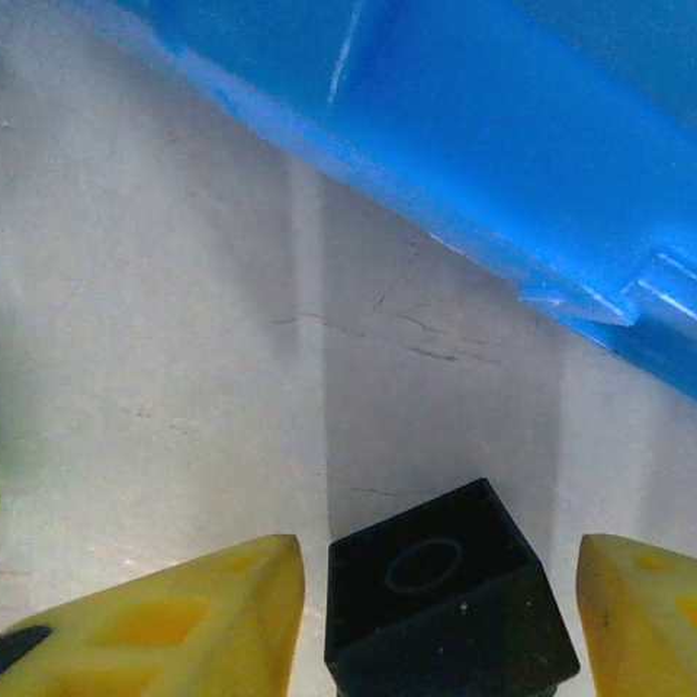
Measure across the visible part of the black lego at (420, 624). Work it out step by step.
Real span ≈ 3.1 cm
Edge pixels: (325, 662), (544, 576)
Apparent span = √((544 − 325)² + (662 − 576)²) = 235 px
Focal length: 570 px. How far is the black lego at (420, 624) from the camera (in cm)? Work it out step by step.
Distance = focal length × real span / apparent span = 570 × 3.1 / 235 = 7.5 cm
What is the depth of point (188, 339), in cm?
9.5
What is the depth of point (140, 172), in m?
0.09
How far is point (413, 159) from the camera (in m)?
0.04
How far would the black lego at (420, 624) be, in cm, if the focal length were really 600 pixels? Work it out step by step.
Distance = focal length × real span / apparent span = 600 × 3.1 / 235 = 7.9 cm
